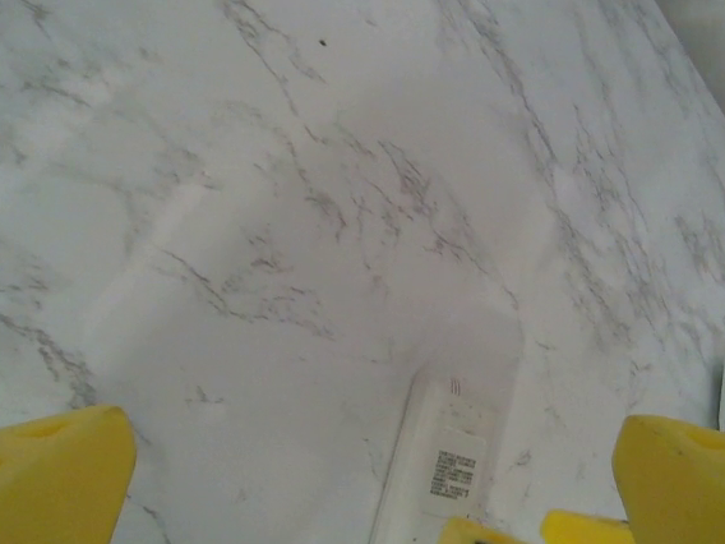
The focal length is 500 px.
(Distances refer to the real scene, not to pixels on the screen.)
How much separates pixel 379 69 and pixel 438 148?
5.4cm

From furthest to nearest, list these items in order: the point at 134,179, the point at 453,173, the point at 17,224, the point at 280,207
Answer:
the point at 453,173
the point at 280,207
the point at 134,179
the point at 17,224

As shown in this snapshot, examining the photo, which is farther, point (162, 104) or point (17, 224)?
point (162, 104)

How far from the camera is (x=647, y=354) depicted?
38.4cm

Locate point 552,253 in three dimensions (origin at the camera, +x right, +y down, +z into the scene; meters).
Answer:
(0.127, -0.012, 0.332)

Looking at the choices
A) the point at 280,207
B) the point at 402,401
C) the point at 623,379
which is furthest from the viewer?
the point at 623,379

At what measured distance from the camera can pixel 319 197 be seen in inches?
9.51

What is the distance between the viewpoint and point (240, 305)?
0.704ft

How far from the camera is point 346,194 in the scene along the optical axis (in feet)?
0.820

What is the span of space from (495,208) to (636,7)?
0.912ft

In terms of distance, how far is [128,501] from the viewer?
183 mm

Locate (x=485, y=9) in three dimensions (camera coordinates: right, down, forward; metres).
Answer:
(0.080, -0.169, 0.322)

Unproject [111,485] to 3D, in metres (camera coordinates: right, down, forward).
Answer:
(-0.045, 0.038, 0.089)

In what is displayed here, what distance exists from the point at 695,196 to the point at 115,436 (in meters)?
0.517

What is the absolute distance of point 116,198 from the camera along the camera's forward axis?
0.633ft

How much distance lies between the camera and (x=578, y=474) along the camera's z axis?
1.063 ft

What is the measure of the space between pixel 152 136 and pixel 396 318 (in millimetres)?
140

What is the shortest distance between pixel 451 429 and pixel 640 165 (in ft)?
0.956

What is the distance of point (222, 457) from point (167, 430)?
2.5 cm

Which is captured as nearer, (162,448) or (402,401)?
(162,448)

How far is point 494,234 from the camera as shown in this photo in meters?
0.304

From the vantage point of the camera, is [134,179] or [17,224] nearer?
[17,224]

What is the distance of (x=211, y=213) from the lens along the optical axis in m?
0.212
